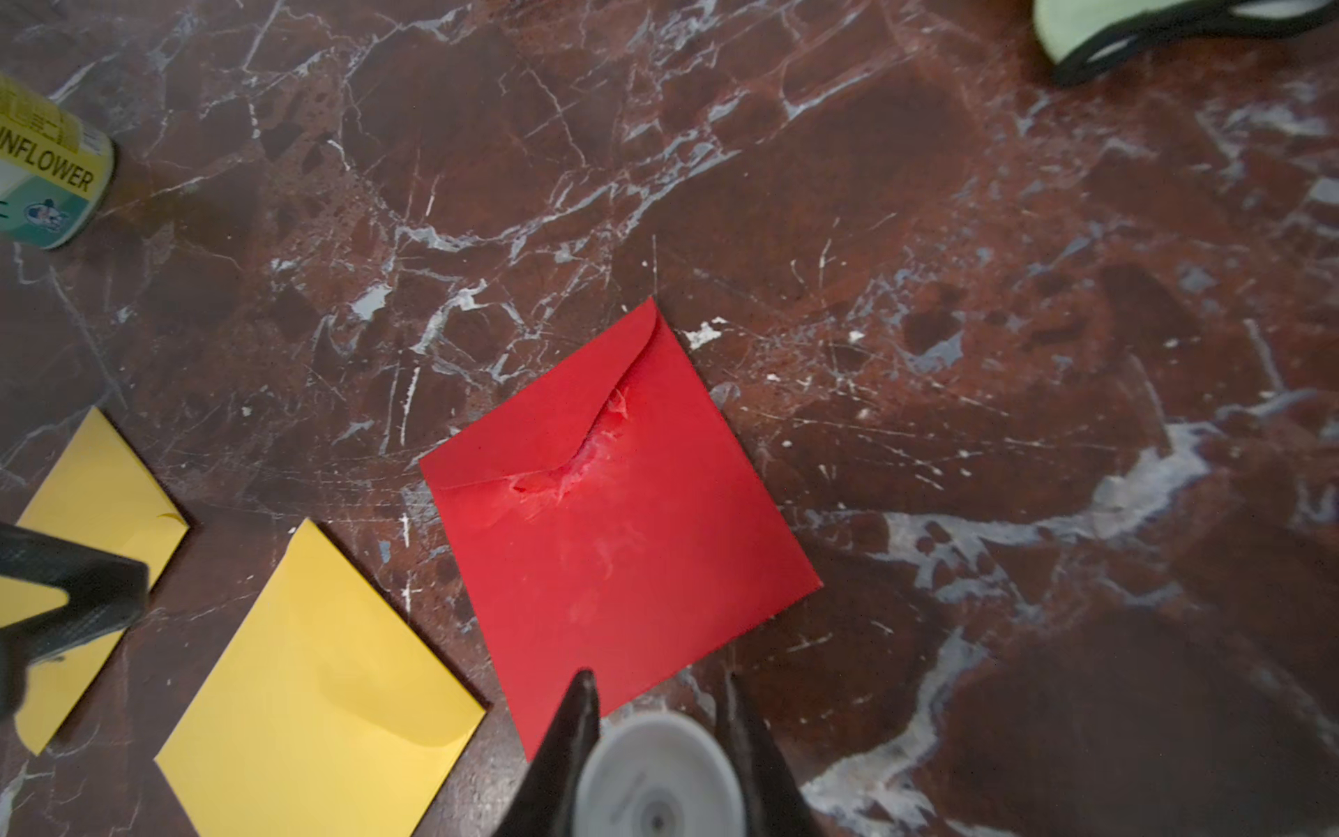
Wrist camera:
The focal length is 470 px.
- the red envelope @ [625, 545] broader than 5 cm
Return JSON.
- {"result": true}
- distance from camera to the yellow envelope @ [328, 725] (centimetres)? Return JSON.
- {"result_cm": 17.5}
